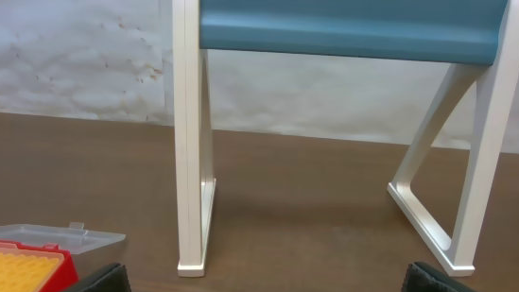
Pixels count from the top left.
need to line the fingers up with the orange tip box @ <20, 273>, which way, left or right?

left

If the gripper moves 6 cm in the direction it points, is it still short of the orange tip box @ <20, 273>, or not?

yes

